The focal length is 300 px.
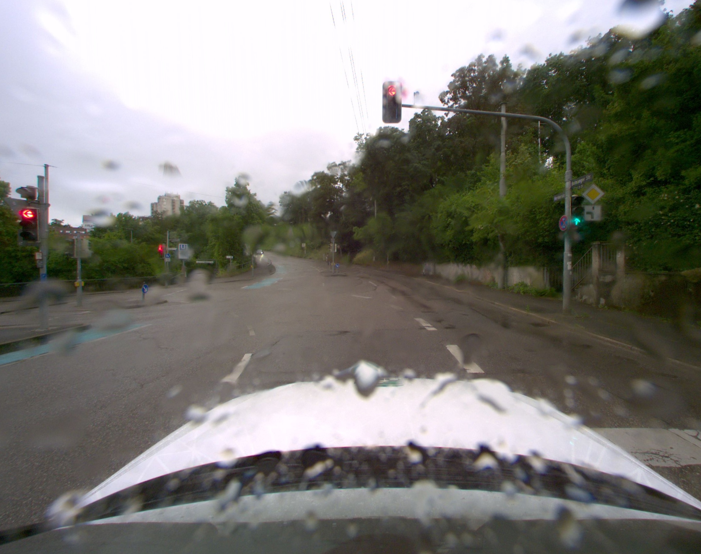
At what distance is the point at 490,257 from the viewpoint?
16.3 metres

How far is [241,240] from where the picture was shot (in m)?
34.9

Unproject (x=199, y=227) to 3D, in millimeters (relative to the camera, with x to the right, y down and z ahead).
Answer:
(-38549, -12721, 79874)

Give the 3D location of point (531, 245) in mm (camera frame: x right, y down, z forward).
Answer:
(7789, -1318, 12096)

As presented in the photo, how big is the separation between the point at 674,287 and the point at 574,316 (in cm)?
223

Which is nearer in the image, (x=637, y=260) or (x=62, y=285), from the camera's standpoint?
(x=637, y=260)

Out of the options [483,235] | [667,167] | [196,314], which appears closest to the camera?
[667,167]

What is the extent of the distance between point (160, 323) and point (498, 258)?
48.8ft

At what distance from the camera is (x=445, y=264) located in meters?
23.8

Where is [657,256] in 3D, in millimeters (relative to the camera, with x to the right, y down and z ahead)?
(7696, -491, 6808)

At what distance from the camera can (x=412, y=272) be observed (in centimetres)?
3010

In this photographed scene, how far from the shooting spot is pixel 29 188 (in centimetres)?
811

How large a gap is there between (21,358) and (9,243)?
83.1ft

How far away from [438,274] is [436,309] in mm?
16473

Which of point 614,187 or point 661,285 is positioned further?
point 614,187

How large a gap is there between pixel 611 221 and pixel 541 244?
2.38 meters

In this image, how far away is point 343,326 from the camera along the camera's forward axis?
24.6 feet

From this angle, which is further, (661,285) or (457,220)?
(457,220)

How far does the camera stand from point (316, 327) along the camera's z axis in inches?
290

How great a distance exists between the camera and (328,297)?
13635 millimetres

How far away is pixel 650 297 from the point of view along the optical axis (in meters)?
7.07

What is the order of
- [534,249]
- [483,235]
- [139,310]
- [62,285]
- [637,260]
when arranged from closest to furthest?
[637,260], [534,249], [139,310], [483,235], [62,285]

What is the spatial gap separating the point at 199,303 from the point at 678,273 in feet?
52.7
